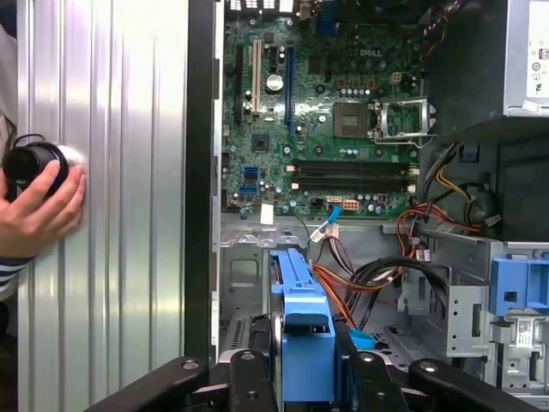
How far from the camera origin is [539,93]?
0.914 ft

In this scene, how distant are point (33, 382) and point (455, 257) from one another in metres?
0.535

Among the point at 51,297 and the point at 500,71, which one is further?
the point at 51,297

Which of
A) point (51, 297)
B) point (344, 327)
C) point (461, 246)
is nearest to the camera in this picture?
point (344, 327)

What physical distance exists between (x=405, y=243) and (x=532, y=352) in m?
0.169

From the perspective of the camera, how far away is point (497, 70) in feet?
0.943

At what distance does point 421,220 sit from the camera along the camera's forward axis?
40.9 cm

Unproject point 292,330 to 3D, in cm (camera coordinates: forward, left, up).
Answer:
(13.8, -0.7, -4.9)

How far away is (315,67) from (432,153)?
0.606 ft

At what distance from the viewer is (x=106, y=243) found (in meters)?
0.440

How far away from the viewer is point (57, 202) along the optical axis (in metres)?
0.396

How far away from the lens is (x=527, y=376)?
0.941 feet

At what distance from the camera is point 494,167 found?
0.432 meters

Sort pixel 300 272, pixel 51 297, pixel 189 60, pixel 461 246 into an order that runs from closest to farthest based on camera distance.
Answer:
pixel 300 272 → pixel 189 60 → pixel 461 246 → pixel 51 297

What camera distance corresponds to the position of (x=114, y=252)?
0.438 metres

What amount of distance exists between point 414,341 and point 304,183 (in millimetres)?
236

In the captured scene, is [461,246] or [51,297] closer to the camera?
[461,246]

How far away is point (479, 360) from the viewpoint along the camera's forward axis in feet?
0.948

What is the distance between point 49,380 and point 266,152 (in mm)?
409

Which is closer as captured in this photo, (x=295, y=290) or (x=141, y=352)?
(x=295, y=290)

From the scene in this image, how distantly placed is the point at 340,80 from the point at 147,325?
39.7 cm

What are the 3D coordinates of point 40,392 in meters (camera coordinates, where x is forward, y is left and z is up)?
(0.438, 0.305, -0.238)

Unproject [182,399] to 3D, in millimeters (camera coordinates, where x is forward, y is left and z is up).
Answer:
(97, 26, -54)
